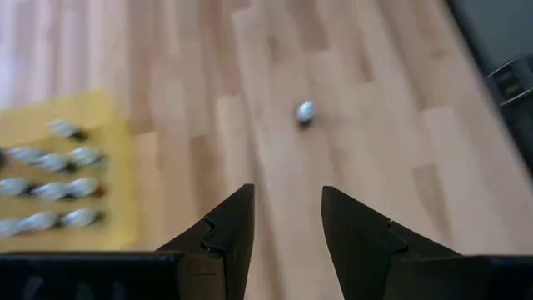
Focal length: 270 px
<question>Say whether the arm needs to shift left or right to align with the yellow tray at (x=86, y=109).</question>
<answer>left</answer>
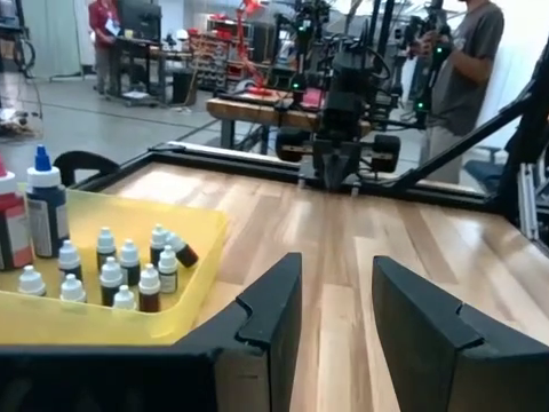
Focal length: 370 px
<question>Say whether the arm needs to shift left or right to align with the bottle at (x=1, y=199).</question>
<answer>left</answer>
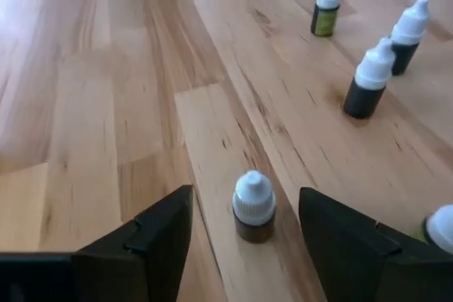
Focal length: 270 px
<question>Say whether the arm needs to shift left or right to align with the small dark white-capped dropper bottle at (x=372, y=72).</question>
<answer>right</answer>
